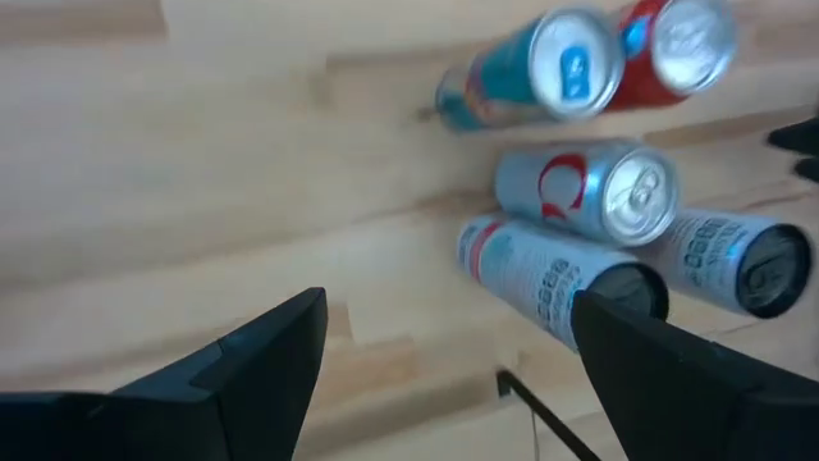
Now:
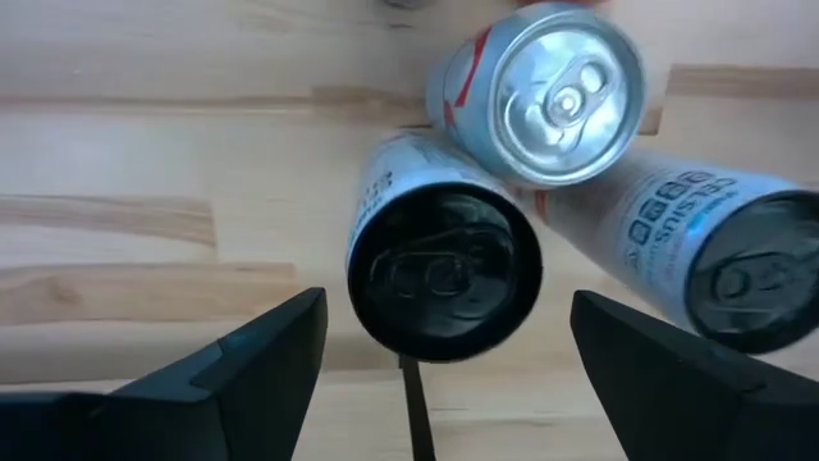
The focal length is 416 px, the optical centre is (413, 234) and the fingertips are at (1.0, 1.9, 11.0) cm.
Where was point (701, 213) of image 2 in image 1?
[732, 245]
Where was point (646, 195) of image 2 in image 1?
[689, 237]
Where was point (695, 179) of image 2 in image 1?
[717, 225]
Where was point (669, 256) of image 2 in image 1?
[720, 272]
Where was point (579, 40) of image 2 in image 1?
[641, 161]
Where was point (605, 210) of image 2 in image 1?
[660, 249]
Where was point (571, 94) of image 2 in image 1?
[643, 191]
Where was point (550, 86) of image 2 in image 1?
[632, 190]
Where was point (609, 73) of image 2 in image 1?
[659, 175]
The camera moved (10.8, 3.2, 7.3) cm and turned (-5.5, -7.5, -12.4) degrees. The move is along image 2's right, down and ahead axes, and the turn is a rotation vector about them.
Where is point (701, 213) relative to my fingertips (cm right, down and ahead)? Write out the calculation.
Same point in image 1: (732, 245)
Lens distortion: small
Corrected for the turn = (732, 245) rotated by (5.5, 7.5, 12.4) degrees = (819, 287)
Parallax in x = 819 − 701 = 118 px
Pixels from centre = 819 − 413 = 406 px
Depth = (focal length × move right − pixels from centre × move ahead) ÷ parallax = (416 × 10.8 − 406 × 7.3) ÷ 118 = (4492.8 − 2963.8) ÷ 118 = 1529 ÷ 118 = 13.0 cm
Right of the camera = (x − centre x) × depth ÷ focal length = (701 − 413) × 13.0 ÷ 416 = 9.0 cm
Down from the camera = (y − centre y) × depth ÷ focal length = (213 − 234) × 13.0 ÷ 416 = -0.7 cm
Offset = (right, down, depth) − fingertips = (9.0, -0.7, 13.0) − (1.0, 1.9, 11.0) = (8.0, -2.6, 2.0) cm
Would closing now pinch that exact spot? no
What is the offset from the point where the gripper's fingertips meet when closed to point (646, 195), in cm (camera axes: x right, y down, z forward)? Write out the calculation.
Same point in image 1: (689, 237)
Lens distortion: small
Corrected for the turn = (689, 237) rotated by (5.5, 7.5, 12.4) degrees = (770, 267)
Parallax in x = 770 − 646 = 124 px
Pixels from centre = 770 − 413 = 357 px
Depth = (focal length × move right − pixels from centre × move ahead) ÷ parallax = (416 × 10.8 − 357 × 7.3) ÷ 124 = (4492.8 − 2606.1) ÷ 124 = 1886.7 ÷ 124 = 15.2 cm
Right of the camera = (x − centre x) × depth ÷ focal length = (646 − 413) × 15.2 ÷ 416 = 8.5 cm
Down from the camera = (y − centre y) × depth ÷ focal length = (195 − 234) × 15.2 ÷ 416 = -1.4 cm
Offset = (right, down, depth) − fingertips = (8.5, -1.4, 15.2) − (1.0, 1.9, 11.0) = (7.5, -3.3, 4.2) cm
Would closing now pinch that exact spot? no
